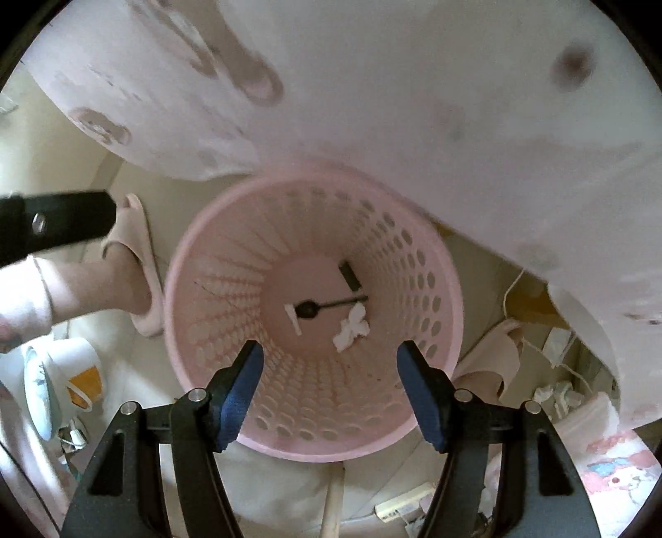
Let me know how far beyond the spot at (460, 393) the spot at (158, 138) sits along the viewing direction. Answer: 13.0cm
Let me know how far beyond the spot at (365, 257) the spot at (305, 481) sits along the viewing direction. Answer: 6.9cm
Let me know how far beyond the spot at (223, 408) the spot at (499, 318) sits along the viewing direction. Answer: 33.1cm
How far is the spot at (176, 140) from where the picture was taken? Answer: 21.3cm
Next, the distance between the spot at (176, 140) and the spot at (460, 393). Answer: 32.1cm
